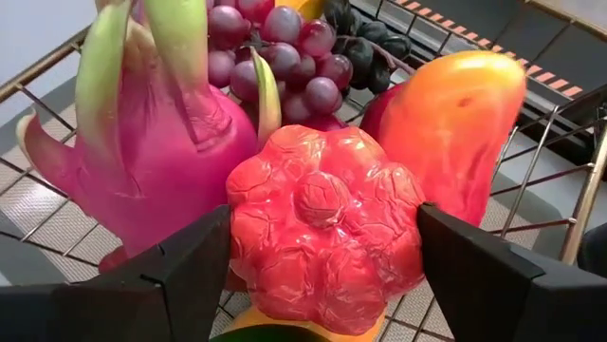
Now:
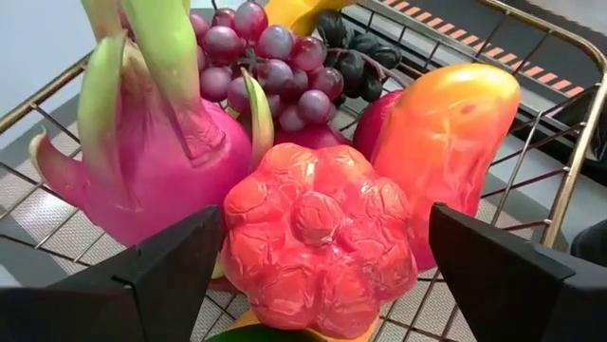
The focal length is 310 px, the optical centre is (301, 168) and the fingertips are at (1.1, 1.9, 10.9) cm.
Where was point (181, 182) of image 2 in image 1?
[185, 168]
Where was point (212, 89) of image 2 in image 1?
[215, 74]
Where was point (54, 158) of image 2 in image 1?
[44, 142]
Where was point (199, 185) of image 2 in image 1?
[204, 172]
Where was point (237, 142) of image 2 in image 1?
[243, 127]
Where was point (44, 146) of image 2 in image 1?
[33, 130]
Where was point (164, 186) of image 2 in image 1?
[167, 172]
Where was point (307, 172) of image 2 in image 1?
[314, 152]
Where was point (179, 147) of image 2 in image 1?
[184, 130]
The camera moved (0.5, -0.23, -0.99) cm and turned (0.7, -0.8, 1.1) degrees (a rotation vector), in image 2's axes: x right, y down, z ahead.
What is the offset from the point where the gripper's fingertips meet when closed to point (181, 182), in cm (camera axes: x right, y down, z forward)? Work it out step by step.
In image 1: (185, 168)
Lens distortion: small
With the camera's turn undone = (185, 168) rotated by (-0.7, 0.8, -1.1) degrees = (190, 174)
Disparity in x = 190 − 181 = 9 px, too small to triangulate
Estimated depth ≈ 12.7 cm
Right of the camera = (x − centre x) × depth ÷ focal length = (181 − 301) × 12.7 ÷ 310 = -4.9 cm
Down from the camera = (y − centre y) × depth ÷ focal length = (182 − 168) × 12.7 ÷ 310 = 0.6 cm
From the fingertips = (right, down, depth) − fingertips = (-4.9, 0.6, 12.7) − (1.1, 1.9, 10.9) = (-6.0, -1.3, 1.8) cm
Between the fingers? no
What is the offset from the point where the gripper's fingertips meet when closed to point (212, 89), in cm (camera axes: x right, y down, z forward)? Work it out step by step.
In image 1: (215, 74)
Lens distortion: small
With the camera's turn undone = (215, 74) rotated by (-0.7, 0.8, -1.1) degrees = (218, 80)
Disparity in y = 80 − 89 = -9 px, too small to triangulate
Estimated depth ≈ 16.0 cm
Right of the camera = (x − centre x) × depth ÷ focal length = (212 − 301) × 16.0 ÷ 310 = -4.6 cm
Down from the camera = (y − centre y) × depth ÷ focal length = (89 − 168) × 16.0 ÷ 310 = -4.1 cm
From the fingertips = (right, down, depth) − fingertips = (-4.6, -4.1, 16.0) − (1.1, 1.9, 10.9) = (-5.7, -6.0, 5.1) cm
Between the fingers? no
